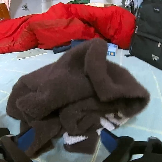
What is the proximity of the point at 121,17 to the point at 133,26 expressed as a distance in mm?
86

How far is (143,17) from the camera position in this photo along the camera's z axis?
583 millimetres

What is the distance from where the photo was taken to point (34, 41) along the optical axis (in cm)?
81.2

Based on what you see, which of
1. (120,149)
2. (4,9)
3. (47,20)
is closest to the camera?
(120,149)

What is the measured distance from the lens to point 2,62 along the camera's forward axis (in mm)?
660

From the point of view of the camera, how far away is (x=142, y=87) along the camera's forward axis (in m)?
0.187

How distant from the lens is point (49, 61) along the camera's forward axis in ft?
2.022

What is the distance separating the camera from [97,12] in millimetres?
666

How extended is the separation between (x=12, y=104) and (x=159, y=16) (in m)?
0.708

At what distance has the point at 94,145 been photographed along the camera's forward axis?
8.65 inches

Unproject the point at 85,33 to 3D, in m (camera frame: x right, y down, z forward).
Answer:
(0.033, -0.279, 0.726)

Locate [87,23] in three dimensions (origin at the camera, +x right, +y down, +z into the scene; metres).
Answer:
(0.044, -0.348, 0.733)

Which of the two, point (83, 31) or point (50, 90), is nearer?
point (50, 90)

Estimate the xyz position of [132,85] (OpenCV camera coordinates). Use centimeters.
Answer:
(7.5, 0.4, 17.8)

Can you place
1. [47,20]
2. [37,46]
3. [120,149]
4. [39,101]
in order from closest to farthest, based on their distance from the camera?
[120,149] < [39,101] < [47,20] < [37,46]

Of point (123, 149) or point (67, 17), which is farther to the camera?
point (67, 17)

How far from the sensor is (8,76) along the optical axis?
0.497 m

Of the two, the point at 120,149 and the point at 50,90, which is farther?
the point at 50,90

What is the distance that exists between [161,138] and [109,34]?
645mm

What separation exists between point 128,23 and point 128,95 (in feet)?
2.145

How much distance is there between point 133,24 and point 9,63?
0.733 meters

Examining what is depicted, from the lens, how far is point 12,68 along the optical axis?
0.564 m

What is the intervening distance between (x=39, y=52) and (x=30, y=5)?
1945 millimetres
